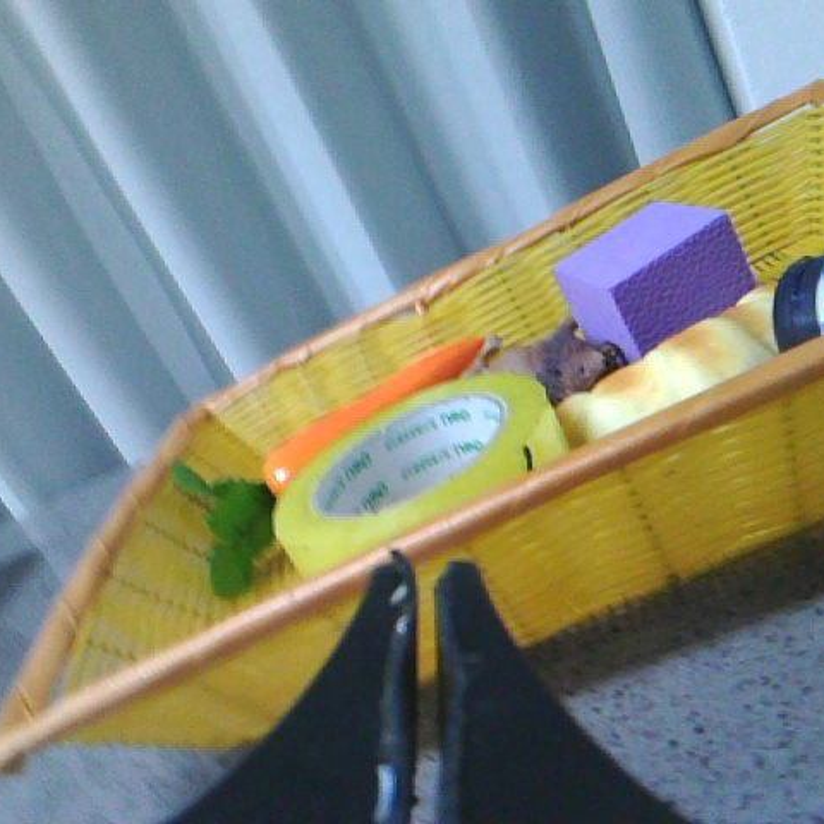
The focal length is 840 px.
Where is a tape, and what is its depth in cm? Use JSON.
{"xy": [466, 436], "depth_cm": 34.7}
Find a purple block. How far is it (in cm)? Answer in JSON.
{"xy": [668, 266], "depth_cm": 35.0}
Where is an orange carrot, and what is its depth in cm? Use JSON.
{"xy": [447, 361], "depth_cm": 44.4}
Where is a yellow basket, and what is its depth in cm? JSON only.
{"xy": [653, 493], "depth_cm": 22.5}
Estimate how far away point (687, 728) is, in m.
0.215
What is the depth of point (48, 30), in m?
0.629
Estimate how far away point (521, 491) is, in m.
0.216
